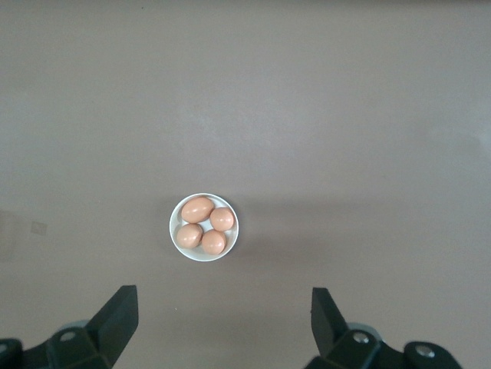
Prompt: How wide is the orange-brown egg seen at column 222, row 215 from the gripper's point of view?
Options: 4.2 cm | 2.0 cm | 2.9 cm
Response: 4.2 cm

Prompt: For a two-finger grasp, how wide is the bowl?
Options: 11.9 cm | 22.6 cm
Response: 11.9 cm

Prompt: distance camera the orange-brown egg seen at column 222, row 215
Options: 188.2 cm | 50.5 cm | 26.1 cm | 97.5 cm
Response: 50.5 cm

